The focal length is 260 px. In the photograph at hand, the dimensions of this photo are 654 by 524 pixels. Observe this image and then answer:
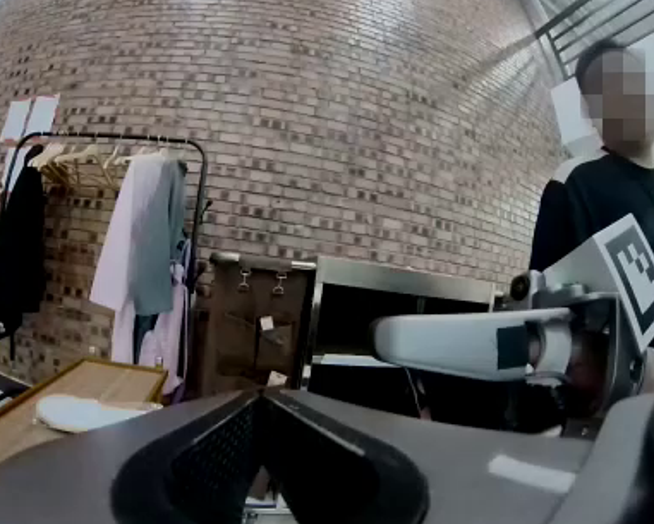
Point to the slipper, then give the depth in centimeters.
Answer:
(90,416), 32.3 centimeters

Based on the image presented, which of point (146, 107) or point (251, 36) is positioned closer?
point (146, 107)

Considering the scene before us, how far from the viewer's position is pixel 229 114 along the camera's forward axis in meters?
1.213

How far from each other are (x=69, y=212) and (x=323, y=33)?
1883 millimetres

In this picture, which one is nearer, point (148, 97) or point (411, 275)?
point (411, 275)

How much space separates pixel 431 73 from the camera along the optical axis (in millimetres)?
1628

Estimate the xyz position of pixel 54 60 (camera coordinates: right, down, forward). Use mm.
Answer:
(-1657, -1406, 841)

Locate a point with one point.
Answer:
[256, 402]

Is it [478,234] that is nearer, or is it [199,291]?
[199,291]

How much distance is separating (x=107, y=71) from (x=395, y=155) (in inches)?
71.03

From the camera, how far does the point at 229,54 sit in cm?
121.4

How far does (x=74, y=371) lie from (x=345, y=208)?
136.2 centimetres

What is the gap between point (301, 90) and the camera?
4.390 ft

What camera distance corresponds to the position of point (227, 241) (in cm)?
120.7

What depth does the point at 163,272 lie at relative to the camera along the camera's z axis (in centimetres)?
70.2

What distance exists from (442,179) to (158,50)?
1885mm

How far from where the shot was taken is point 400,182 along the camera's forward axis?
1506mm

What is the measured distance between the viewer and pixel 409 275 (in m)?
0.889

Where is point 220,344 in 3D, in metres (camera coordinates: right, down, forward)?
(-0.315, 0.255, 0.720)
